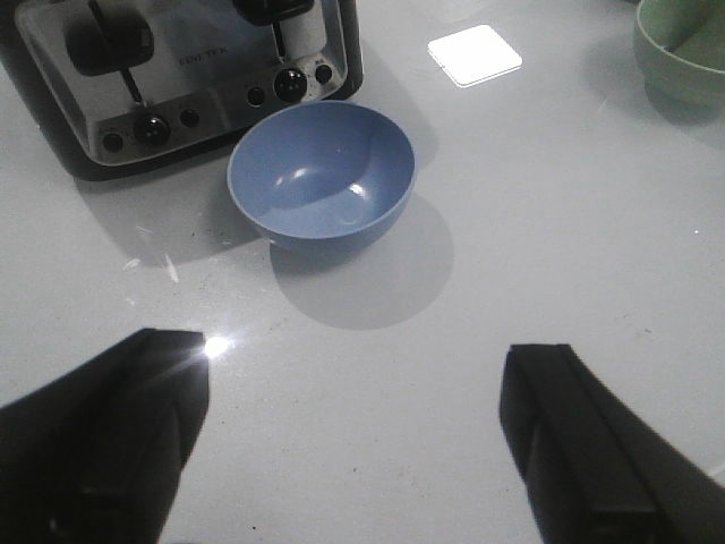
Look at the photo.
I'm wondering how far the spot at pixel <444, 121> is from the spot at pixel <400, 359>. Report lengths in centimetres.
23.4 centimeters.
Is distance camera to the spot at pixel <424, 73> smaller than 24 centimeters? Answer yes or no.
No.
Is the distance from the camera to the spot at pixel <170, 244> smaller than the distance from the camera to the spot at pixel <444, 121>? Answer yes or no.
Yes.
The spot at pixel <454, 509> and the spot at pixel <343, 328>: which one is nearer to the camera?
The spot at pixel <454, 509>.
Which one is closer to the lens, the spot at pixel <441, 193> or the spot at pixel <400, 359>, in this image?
The spot at pixel <400, 359>.
